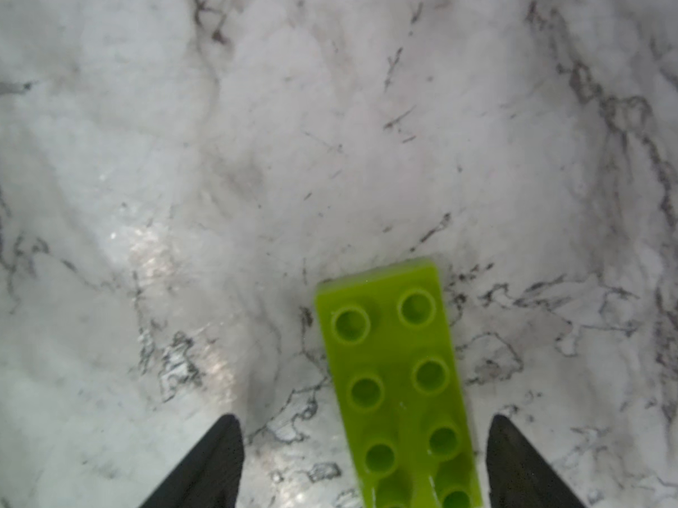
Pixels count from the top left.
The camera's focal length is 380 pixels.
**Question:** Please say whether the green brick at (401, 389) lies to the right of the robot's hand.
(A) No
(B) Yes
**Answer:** (B)

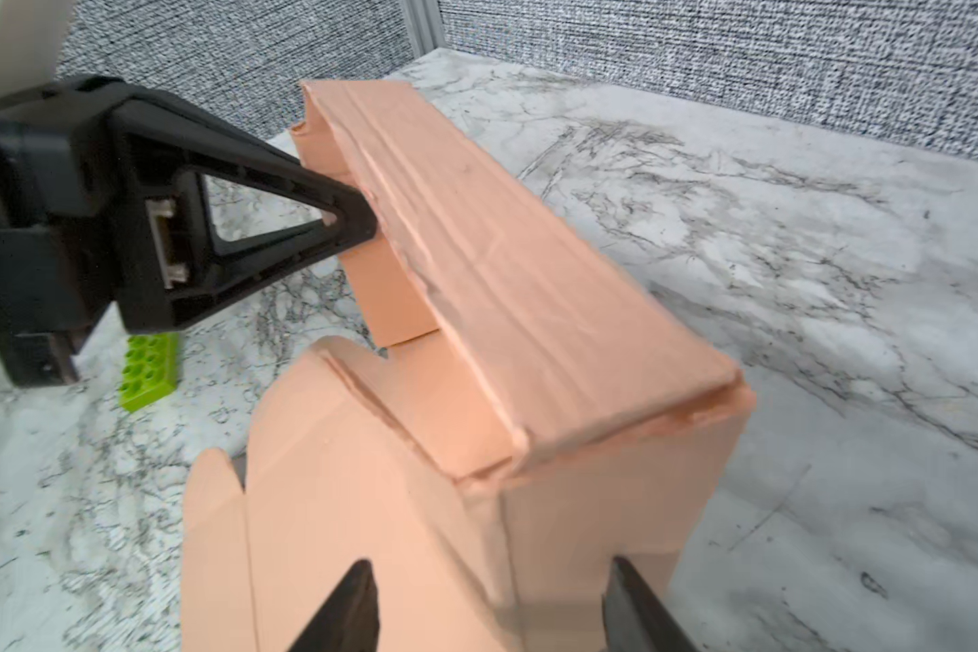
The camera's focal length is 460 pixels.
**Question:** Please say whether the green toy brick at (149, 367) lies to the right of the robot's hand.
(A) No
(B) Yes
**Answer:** (A)

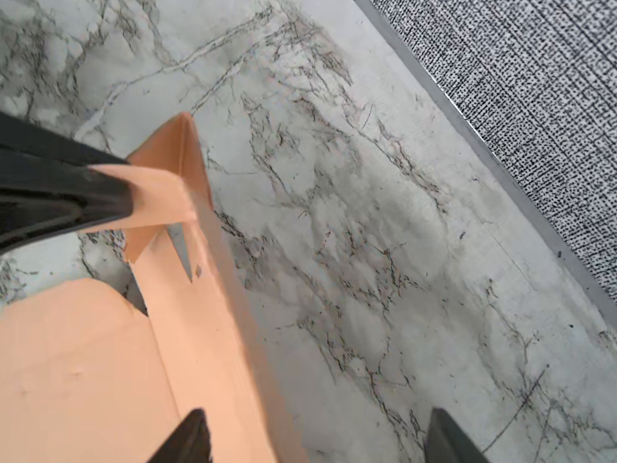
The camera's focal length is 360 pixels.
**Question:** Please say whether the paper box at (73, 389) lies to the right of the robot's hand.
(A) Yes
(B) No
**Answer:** (B)

